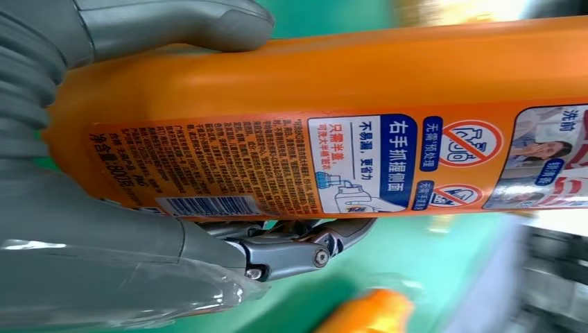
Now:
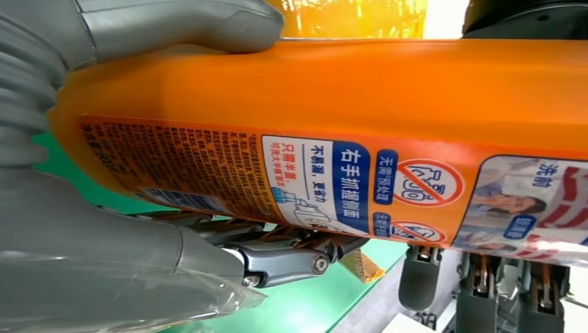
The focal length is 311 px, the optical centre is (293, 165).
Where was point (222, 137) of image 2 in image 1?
moved
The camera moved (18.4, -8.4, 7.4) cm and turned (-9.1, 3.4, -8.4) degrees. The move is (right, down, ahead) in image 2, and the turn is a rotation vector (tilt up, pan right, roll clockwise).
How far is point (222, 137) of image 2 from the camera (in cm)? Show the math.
Match in image 1: it moved, so can't triangulate
Depth ≈ 10.0 cm
